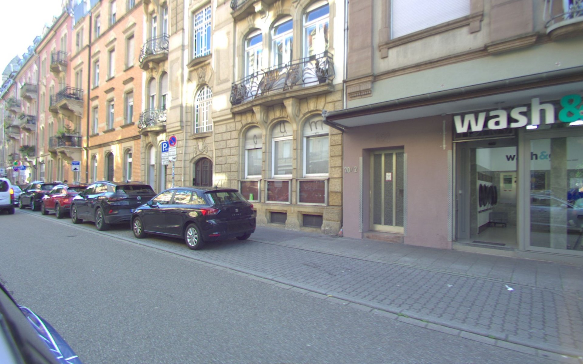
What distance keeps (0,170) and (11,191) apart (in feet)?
141

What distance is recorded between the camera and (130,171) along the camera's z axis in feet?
57.8

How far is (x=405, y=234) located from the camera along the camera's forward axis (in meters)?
7.70

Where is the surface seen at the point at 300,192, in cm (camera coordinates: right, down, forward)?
(44, 34, 965)

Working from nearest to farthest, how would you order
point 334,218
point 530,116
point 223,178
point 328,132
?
point 530,116, point 334,218, point 328,132, point 223,178

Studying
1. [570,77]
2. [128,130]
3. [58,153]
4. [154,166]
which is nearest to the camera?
[570,77]

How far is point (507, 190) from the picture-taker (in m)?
10.0

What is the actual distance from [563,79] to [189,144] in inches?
502

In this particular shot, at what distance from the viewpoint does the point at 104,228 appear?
969 cm

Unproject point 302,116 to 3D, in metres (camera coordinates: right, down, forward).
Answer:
(0.49, -2.02, 9.68)

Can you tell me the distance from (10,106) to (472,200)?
5252 cm

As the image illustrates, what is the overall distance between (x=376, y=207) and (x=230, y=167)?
5.96 m

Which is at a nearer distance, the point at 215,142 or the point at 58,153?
the point at 215,142

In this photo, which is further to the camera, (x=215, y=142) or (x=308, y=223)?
(x=215, y=142)

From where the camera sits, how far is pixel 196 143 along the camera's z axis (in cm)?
1361

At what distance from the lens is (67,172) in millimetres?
25259

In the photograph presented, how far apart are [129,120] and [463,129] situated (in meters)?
18.5

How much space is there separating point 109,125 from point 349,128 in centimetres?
1850

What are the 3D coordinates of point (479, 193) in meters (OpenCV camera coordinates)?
(5.06, 0.32, 7.95)

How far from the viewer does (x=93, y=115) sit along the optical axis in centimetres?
2230

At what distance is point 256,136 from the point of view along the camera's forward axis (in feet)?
37.1

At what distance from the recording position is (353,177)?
824 centimetres
